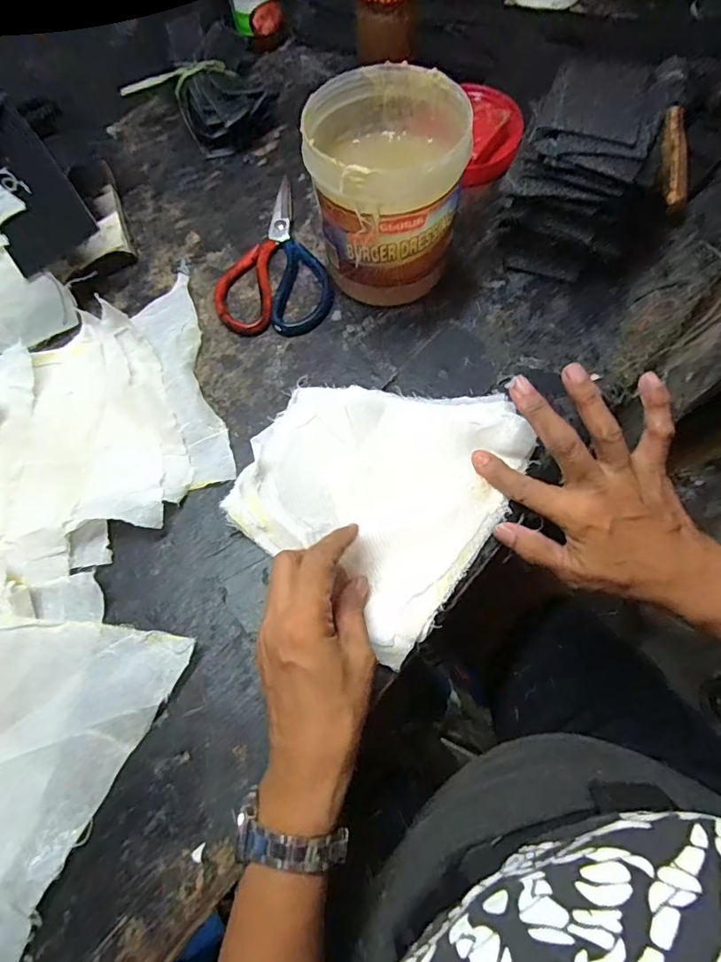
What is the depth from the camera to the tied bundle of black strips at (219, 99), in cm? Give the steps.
Opposite edges: (204, 38), (262, 138)
Physical size across the line of sight ~ 12.4 cm
Size in pixels = sqrt((262 - 204)**2 + (138 - 38)**2) = 116 px
Focal length ~ 500 px
Distance from the camera = focal length * physical size / size in pixels = 500 * 12.4 / 116 = 53.4 cm
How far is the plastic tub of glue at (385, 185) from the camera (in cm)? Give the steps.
Opposite edges: (386, 63), (385, 307)
Physical size across the line of sight ~ 20.0 cm
Size in pixels = sqrt((386 - 385)**2 + (307 - 63)**2) = 244 px
Distance from the camera = focal length * physical size / size in pixels = 500 * 20.0 / 244 = 41.0 cm
